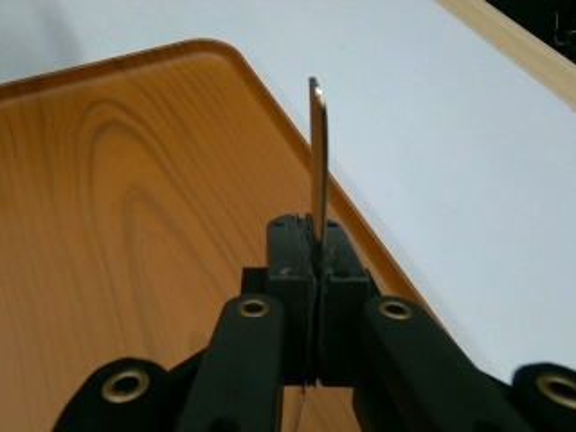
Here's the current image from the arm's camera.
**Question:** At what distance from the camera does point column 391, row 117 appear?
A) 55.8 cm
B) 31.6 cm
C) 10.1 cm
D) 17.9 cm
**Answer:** B

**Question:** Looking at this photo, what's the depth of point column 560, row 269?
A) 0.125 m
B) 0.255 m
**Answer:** B

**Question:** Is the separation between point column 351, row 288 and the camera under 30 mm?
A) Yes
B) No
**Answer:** B

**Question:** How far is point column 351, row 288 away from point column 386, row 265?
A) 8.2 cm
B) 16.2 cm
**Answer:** B

